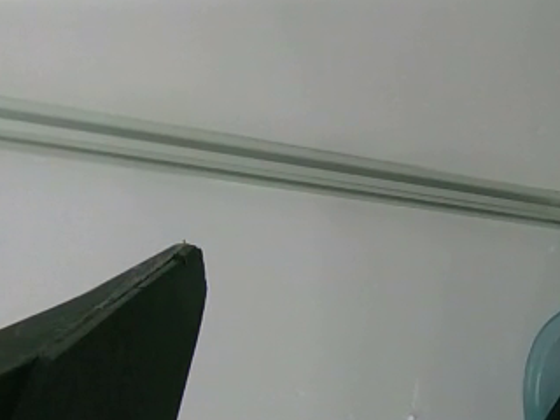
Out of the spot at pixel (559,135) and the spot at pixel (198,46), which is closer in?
The spot at pixel (198,46).
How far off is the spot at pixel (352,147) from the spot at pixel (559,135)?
7.6 inches.
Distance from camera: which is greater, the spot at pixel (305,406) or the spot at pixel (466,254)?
The spot at pixel (466,254).
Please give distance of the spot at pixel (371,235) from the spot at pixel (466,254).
4.0 inches.
